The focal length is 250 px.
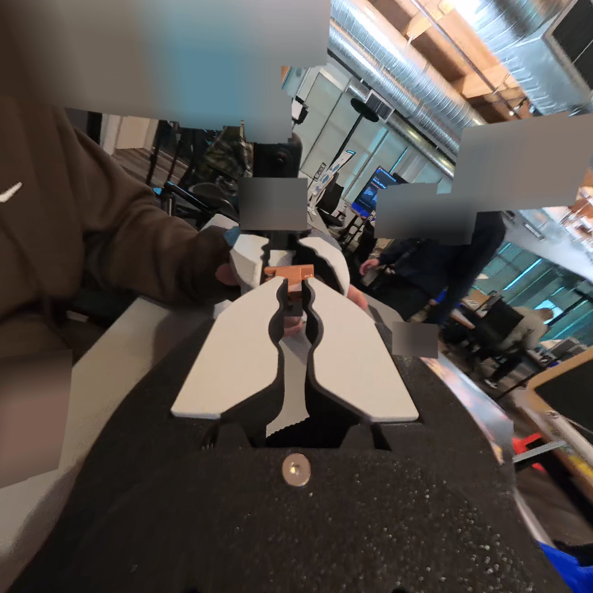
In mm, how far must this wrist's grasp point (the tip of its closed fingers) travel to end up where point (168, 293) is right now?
275

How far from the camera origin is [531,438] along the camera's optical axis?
1.86 meters

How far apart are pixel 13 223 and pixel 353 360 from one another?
1.000 ft

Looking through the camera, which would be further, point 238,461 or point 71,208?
point 71,208

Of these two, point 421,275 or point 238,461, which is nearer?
point 238,461

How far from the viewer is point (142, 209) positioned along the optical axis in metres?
0.36

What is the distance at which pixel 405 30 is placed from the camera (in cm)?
381.9

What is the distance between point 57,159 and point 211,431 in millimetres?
347

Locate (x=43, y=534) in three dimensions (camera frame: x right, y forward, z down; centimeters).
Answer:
(-16.0, 15.7, 15.0)

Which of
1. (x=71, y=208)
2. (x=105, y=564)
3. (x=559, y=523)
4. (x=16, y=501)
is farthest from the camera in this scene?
(x=559, y=523)

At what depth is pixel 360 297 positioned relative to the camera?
0.837ft

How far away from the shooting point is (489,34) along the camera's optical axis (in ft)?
6.51

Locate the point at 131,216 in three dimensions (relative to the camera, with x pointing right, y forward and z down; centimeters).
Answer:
(-23.0, 34.8, -11.1)

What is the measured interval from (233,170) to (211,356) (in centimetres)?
230.9

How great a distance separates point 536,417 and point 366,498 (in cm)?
199.3

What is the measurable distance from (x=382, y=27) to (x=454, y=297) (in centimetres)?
431.3

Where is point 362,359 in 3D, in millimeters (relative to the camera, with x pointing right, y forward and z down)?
(21, 80, 20)

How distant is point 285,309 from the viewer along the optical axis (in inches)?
5.22

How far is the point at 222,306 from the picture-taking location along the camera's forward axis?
43.1 cm

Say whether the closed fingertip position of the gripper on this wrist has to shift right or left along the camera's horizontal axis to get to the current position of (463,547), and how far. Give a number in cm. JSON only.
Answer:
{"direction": "right", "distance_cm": 2.8}

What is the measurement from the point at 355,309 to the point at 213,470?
7.3 centimetres

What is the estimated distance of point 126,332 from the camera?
295mm

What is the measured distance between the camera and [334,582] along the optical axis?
0.04 metres

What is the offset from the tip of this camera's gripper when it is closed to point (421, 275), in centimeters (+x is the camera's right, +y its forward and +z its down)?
(67.8, 120.8, -10.6)

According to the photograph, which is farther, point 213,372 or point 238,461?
point 213,372

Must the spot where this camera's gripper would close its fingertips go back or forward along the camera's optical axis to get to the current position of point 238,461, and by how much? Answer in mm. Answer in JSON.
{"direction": "back", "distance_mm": 93}

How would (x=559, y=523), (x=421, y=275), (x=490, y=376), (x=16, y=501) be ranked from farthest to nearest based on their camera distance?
(x=490, y=376) → (x=559, y=523) → (x=421, y=275) → (x=16, y=501)
